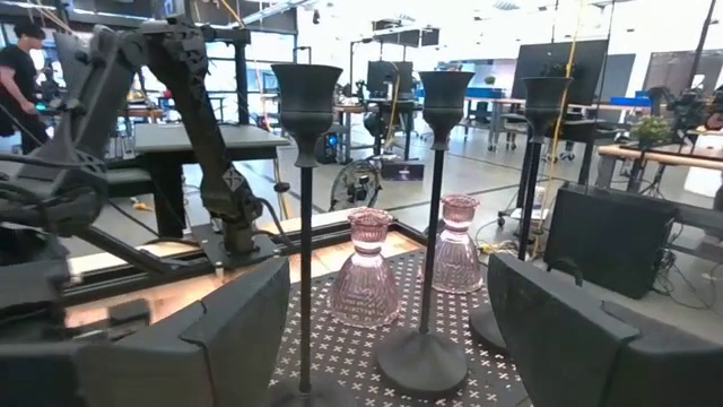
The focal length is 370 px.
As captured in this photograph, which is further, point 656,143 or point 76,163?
point 656,143

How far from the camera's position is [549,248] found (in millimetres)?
2495

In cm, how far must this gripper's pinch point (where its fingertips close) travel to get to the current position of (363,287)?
21.4

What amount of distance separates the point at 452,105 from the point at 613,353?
0.17m

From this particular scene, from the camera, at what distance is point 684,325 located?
1975 mm

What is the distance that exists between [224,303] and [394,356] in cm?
21.9

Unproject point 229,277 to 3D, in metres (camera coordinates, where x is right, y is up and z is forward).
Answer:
(-0.224, -0.126, 0.640)

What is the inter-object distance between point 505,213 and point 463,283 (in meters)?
3.15

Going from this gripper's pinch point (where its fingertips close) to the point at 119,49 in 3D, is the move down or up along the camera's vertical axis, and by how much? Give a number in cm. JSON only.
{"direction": "up", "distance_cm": 19.4}

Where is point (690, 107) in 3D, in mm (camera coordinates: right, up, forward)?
(2051, 601, 2239)

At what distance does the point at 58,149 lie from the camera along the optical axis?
14.48 inches

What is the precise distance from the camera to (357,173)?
3.06 m

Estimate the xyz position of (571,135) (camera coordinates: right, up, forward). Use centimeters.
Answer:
(155.0, 51.2, 265.1)

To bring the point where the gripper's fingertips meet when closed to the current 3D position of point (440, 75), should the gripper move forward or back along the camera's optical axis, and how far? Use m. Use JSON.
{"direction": "forward", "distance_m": 0.099}

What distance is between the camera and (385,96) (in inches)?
193.97

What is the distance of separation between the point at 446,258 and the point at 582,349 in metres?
0.31

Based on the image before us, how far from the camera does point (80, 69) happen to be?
40.2 cm

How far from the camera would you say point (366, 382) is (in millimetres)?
257

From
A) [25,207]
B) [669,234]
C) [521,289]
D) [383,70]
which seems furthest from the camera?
[383,70]

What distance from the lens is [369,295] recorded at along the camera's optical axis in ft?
1.04

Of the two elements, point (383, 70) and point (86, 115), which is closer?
point (86, 115)

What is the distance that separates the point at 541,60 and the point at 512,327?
10.229 feet

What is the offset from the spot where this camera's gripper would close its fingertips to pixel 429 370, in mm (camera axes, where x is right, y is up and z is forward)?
(39, -95, 141)

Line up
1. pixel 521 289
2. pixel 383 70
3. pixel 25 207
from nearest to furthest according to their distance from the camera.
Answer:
pixel 521 289
pixel 25 207
pixel 383 70

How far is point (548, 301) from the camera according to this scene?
78 mm

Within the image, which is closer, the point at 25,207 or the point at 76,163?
the point at 25,207

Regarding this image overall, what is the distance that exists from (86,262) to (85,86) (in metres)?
0.40
